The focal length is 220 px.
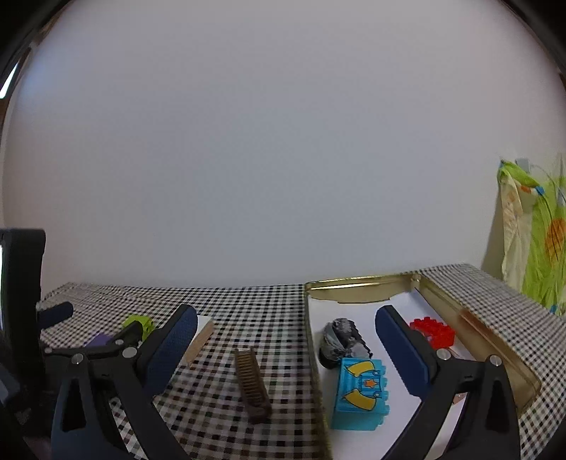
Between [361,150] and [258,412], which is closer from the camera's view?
[258,412]

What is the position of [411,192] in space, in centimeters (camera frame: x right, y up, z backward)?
(24.6, 9.6, -38.2)

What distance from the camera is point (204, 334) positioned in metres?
0.24

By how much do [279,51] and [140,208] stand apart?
0.39 meters

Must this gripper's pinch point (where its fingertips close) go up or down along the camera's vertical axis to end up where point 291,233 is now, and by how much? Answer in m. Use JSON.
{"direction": "up", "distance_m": 0.049}

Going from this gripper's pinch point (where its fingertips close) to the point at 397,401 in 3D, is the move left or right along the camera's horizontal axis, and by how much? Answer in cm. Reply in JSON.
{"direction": "right", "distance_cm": 9.8}

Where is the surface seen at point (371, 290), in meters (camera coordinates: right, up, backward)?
(0.129, -0.077, -0.318)

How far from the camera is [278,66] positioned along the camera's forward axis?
29.7 cm

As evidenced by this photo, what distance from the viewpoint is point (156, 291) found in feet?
1.23

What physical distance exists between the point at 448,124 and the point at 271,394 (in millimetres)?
578

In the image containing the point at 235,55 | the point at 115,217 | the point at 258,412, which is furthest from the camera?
the point at 115,217

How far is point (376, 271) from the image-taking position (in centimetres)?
41.9

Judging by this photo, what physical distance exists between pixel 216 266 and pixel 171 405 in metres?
0.27

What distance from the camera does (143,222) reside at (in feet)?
1.16

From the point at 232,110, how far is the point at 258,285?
0.32m

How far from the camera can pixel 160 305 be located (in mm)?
325

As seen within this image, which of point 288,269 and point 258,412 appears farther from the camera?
point 288,269

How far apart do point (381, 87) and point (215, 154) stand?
13.21 inches

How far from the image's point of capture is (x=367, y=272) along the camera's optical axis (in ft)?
1.37

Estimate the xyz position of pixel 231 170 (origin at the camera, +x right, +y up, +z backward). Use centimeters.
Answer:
(-9.4, 11.7, -34.7)

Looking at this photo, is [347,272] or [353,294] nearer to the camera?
[353,294]

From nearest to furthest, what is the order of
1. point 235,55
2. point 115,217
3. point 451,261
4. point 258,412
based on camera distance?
point 258,412
point 235,55
point 115,217
point 451,261

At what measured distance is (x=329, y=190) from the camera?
1.211ft

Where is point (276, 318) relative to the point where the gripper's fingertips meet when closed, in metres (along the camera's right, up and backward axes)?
(-0.018, -0.075, -0.173)

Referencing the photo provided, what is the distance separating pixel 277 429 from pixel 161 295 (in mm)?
328

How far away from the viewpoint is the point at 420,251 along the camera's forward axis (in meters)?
0.42

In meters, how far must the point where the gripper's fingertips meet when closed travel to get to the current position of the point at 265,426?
0.12
